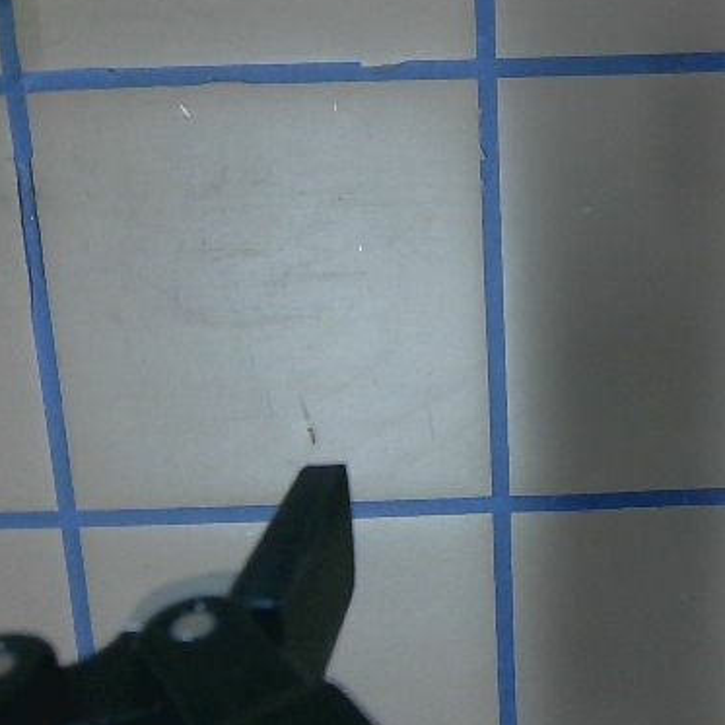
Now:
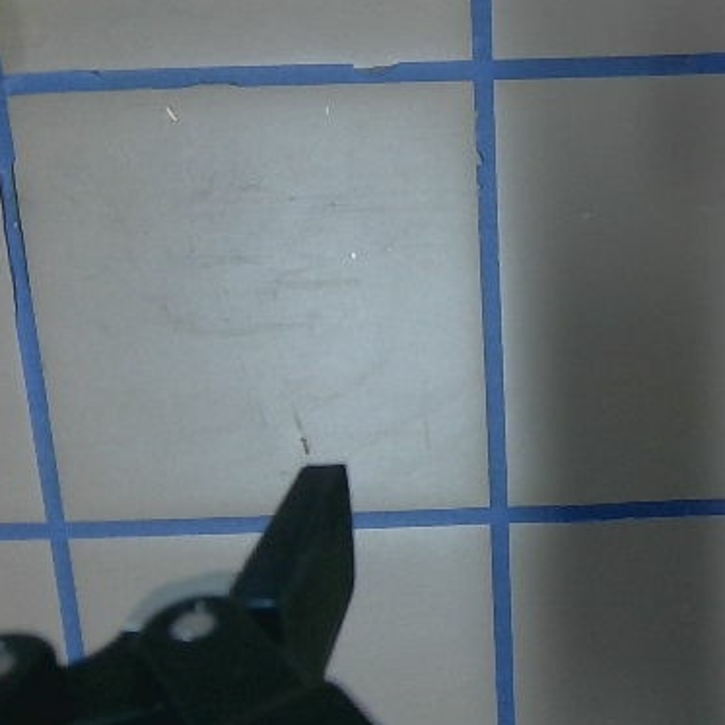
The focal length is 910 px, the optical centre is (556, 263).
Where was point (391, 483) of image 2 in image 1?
[396, 472]
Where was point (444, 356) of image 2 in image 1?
[448, 347]
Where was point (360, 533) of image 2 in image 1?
[364, 524]
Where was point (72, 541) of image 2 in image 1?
[84, 530]
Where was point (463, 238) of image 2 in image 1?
[467, 231]
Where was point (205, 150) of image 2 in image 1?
[217, 146]
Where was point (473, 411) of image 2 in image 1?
[476, 401]
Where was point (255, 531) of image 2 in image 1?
[261, 524]
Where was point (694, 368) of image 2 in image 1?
[692, 359]
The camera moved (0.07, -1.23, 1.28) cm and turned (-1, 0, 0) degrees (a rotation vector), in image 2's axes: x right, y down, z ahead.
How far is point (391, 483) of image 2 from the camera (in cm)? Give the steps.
Match in image 1: (396, 472)
Lens distortion: small
Corrected for the turn = (396, 472) rotated by (1, 0, 0) degrees = (397, 455)
Parallax in y = 455 - 483 = -28 px
Pixels from centre = 455 - 263 = 192 px
Depth = (focal length · move down - pixels from centre · move ahead) / parallax = (910 · (-1.23) - 192 · 1.28) / (-28) = (-1119.3 - 245.76) / (-28) = -1365.06 / (-28) = 48.8 cm
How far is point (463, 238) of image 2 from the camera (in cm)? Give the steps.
Match in image 1: (467, 231)
Lens distortion: small
Corrected for the turn = (467, 231) rotated by (1, 0, 0) degrees = (467, 215)
Parallax in y = 215 - 238 = -23 px
Pixels from centre = 215 - 263 = -48 px
Depth = (focal length · move down - pixels from centre · move ahead) / parallax = (910 · (-1.23) - (-48) · 1.28) / (-23) = (-1119.3 - (-61.44)) / (-23) = -1057.86 / (-23) = 46.0 cm
